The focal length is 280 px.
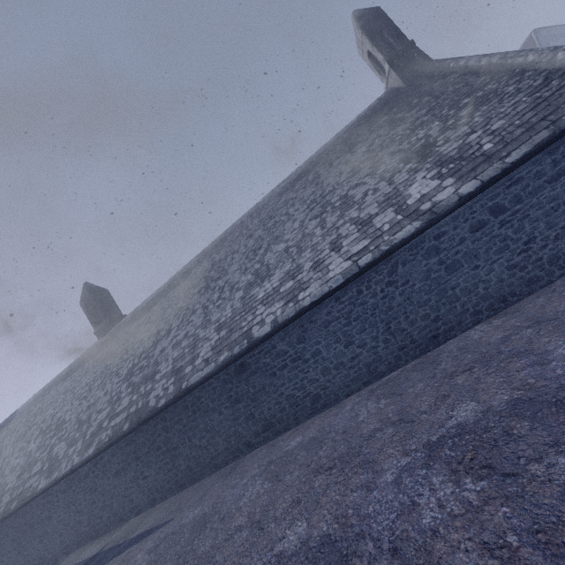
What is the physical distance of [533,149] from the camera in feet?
21.6

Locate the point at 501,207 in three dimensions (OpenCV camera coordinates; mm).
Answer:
(5403, -1837, 6957)

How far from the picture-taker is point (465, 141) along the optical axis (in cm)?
812

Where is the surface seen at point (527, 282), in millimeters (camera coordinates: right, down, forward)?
(5969, 11, 6883)

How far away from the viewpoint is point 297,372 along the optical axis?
865 centimetres

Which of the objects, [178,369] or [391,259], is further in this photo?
[178,369]

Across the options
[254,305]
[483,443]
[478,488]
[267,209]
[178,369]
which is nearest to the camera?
[478,488]

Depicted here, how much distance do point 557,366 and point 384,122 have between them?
10953 mm

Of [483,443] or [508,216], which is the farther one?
[508,216]

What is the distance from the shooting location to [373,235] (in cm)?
825

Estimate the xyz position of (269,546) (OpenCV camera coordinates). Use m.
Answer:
(-0.21, 4.25, 4.54)

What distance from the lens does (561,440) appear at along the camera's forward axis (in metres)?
3.14

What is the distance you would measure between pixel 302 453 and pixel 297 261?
18.8 feet

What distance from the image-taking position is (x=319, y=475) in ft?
18.1

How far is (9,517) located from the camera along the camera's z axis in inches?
508

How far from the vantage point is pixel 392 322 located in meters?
7.81

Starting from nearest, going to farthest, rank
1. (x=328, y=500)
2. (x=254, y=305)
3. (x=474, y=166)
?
(x=328, y=500), (x=474, y=166), (x=254, y=305)

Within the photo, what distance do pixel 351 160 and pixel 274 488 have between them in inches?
448

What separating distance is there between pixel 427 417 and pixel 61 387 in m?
22.8

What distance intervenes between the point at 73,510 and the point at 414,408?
14560 millimetres

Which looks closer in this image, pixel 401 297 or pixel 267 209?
pixel 401 297

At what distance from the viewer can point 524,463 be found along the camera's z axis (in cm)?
315

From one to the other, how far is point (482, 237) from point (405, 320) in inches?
110
